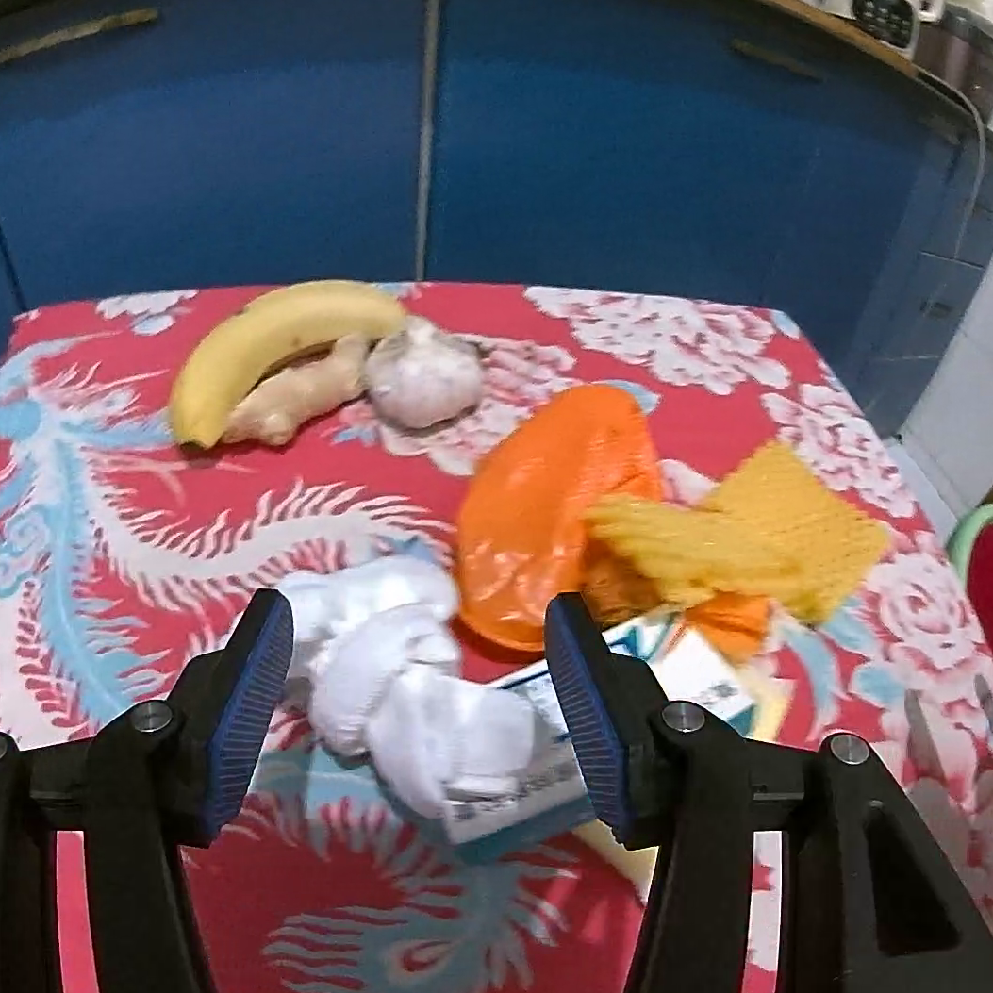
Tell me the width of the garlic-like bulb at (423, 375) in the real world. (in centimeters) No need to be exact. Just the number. 5
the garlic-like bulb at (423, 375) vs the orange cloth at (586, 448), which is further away garlic-like bulb
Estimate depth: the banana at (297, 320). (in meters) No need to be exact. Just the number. 0.29
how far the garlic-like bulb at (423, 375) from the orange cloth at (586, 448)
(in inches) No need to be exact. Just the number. 3
